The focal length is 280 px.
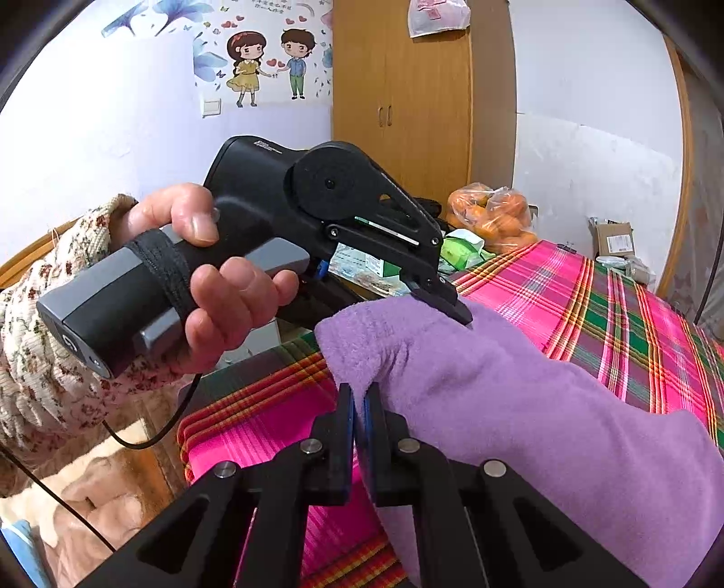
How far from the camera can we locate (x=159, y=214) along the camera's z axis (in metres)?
0.090

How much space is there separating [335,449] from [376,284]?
21.05 inches

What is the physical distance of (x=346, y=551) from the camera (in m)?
0.103

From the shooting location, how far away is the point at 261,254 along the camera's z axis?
11.6cm

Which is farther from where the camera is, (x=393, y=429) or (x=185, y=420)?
(x=185, y=420)

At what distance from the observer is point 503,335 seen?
0.639 feet

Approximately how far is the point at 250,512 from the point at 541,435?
0.136m

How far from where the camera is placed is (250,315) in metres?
0.100

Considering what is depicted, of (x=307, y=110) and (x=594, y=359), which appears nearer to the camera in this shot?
(x=594, y=359)

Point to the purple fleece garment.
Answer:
[521,407]

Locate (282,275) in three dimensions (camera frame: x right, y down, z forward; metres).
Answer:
(-0.035, -0.019, 0.122)

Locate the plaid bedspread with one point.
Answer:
(610, 307)

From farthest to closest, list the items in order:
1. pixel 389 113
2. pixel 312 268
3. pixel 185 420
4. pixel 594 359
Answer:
1. pixel 389 113
2. pixel 594 359
3. pixel 185 420
4. pixel 312 268

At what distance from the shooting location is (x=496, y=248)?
0.729m

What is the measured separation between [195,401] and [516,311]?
0.332m

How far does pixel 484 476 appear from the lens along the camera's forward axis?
0.060 meters

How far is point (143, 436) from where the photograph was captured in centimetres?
39.3

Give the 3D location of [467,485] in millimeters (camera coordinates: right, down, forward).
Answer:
(30, 46, 62)

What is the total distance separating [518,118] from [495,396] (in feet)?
5.126
